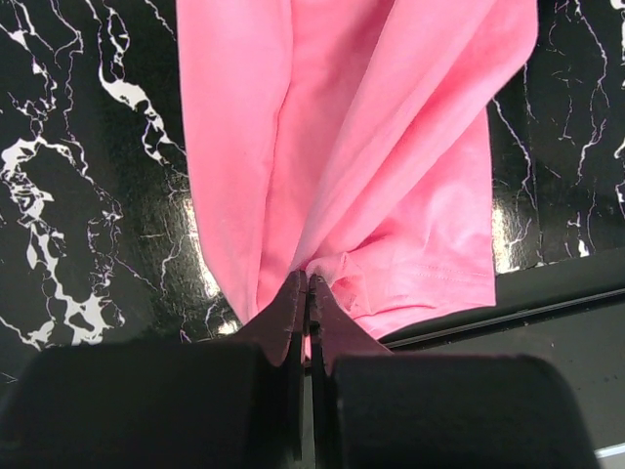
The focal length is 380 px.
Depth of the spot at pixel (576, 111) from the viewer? 0.271 m
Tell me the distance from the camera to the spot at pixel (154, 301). 0.264 m
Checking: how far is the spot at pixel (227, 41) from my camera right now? 0.232 m
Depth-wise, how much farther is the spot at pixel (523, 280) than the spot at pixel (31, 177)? 0.040 m
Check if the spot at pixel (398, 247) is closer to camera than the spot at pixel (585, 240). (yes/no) Yes
